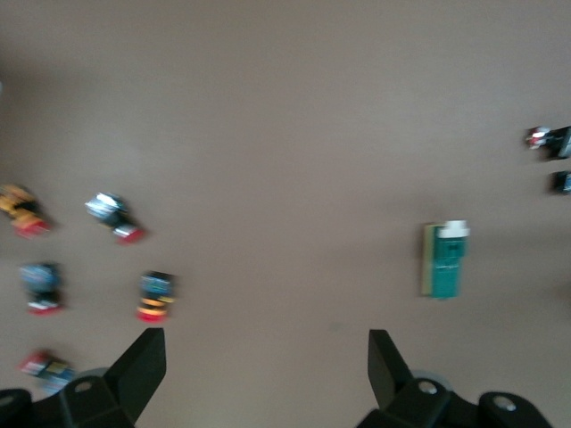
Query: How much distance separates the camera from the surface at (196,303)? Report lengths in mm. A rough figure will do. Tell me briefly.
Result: I'd say 574 millimeters.
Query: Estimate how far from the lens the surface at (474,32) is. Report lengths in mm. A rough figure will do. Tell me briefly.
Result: Its depth is about 547 millimeters.
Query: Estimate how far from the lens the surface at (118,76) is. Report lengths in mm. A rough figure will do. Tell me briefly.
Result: It's 519 millimeters away.
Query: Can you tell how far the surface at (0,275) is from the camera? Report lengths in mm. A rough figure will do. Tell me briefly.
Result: About 547 millimeters.
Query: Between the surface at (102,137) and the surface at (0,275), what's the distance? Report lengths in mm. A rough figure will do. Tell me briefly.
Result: Best guess: 276 millimeters.
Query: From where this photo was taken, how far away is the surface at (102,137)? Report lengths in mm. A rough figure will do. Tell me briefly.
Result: About 530 millimeters from the camera.
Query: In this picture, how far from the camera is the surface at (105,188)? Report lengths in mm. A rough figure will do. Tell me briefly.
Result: Its depth is about 540 millimeters.
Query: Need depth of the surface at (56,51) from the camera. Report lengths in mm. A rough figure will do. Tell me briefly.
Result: The surface at (56,51) sits about 509 millimeters away.
